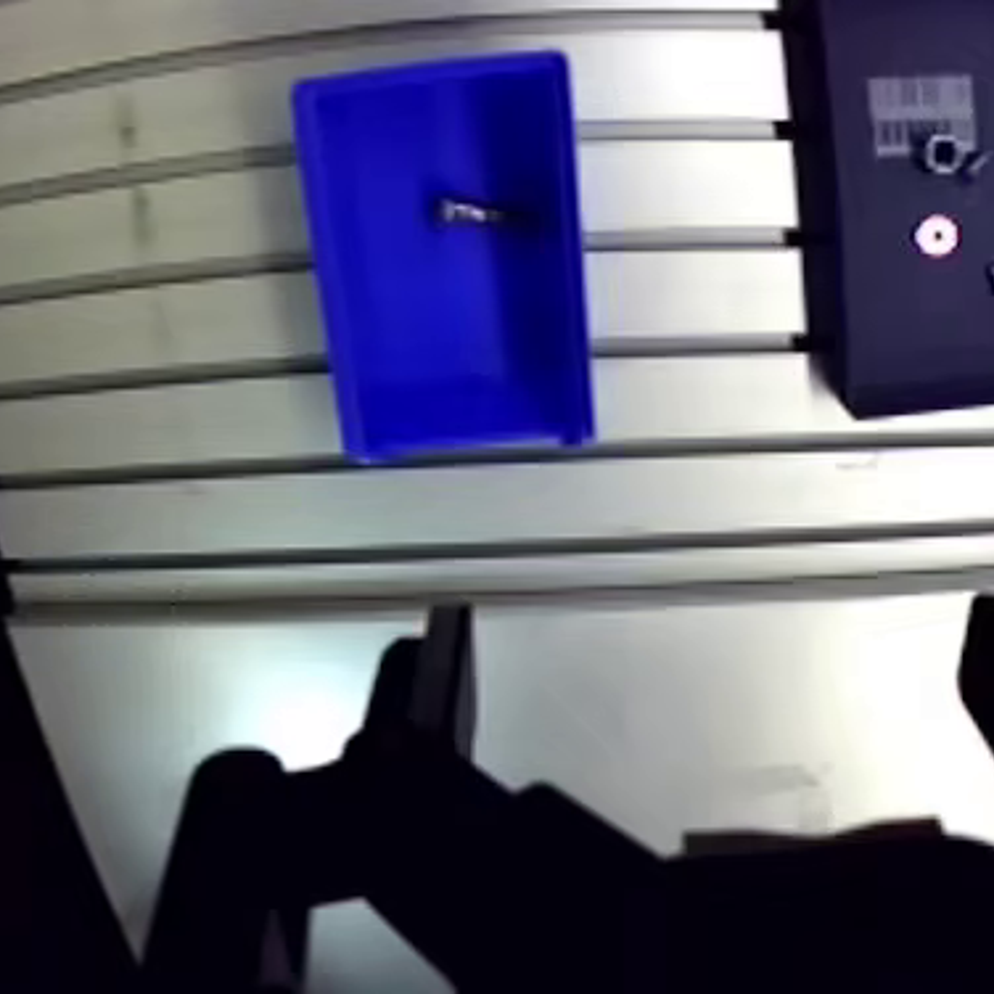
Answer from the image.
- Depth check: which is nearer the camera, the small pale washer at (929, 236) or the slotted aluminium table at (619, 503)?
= small pale washer
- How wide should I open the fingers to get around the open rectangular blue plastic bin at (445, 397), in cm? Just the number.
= 10.3
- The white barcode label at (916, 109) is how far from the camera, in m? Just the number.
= 0.407
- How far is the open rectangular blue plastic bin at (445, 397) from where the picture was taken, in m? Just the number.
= 0.455
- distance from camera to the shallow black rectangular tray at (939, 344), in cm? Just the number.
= 45.2
